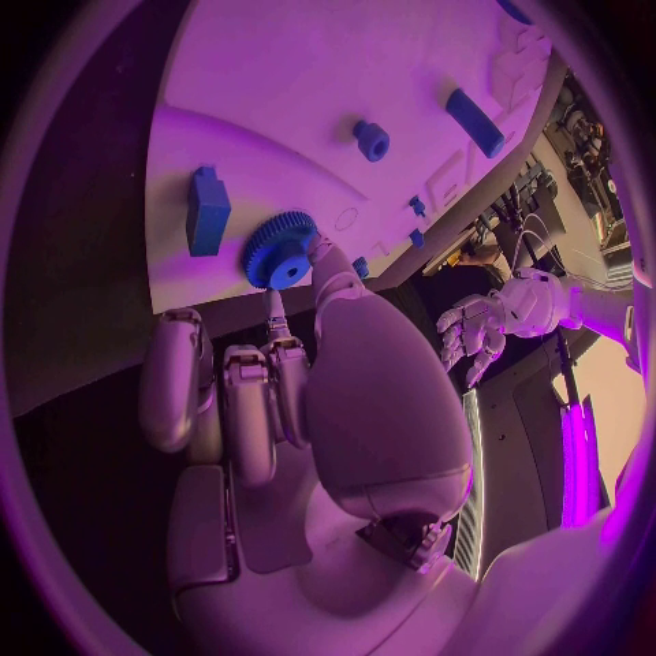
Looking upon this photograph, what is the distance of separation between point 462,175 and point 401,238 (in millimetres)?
123

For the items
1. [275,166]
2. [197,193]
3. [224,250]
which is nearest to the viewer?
[197,193]

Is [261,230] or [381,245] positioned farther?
[381,245]

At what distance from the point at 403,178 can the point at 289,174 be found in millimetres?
110

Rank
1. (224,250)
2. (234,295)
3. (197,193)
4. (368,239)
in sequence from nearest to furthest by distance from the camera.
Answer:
(197,193) < (224,250) < (234,295) < (368,239)

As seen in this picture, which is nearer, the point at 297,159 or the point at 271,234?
the point at 297,159

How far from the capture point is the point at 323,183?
0.105m

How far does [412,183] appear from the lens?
0.493ft

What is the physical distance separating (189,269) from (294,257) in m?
0.071

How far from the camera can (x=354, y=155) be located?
0.083 metres

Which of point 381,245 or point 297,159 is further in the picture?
point 381,245

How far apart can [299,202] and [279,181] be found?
0.024 meters

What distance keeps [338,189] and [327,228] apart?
3.7 centimetres

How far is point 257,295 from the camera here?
185 millimetres

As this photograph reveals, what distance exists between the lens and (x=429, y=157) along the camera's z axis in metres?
0.122

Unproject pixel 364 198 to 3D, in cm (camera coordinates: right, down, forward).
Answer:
(3.5, -8.7, 13.9)

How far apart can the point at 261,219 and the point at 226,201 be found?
4.8 cm

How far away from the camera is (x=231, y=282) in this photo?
136 mm

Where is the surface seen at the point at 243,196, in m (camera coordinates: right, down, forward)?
(-0.042, -0.056, 0.082)

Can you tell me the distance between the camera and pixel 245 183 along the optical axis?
77mm

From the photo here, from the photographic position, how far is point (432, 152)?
117 mm

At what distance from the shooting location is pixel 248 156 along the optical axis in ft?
0.217

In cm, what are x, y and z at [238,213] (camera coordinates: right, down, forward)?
(-4.7, -5.1, 8.9)
